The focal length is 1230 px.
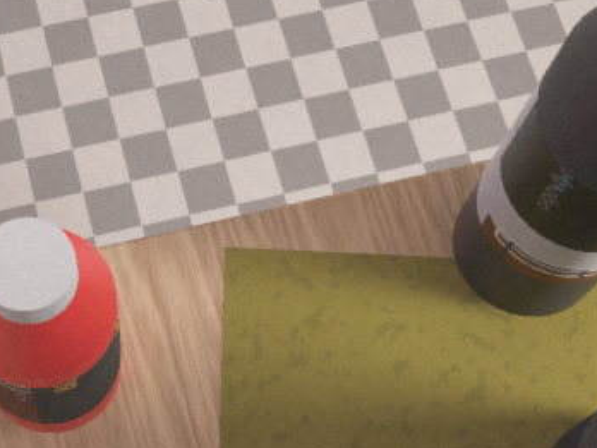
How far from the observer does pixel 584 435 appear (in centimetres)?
43.8

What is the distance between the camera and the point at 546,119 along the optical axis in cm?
39.2

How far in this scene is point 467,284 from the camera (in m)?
0.500

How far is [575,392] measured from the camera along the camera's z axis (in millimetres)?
488

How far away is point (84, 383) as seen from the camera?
1.351 feet

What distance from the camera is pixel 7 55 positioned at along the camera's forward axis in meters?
1.204
